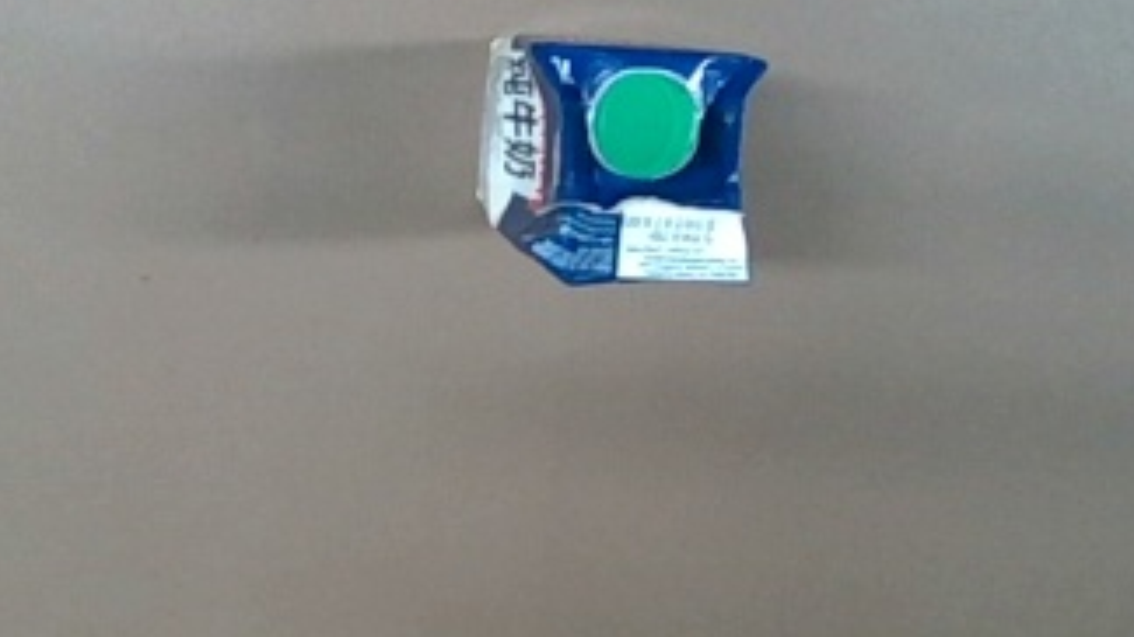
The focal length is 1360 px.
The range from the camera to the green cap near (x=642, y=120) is 0.39 meters.
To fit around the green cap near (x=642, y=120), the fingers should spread 0.03 meters.
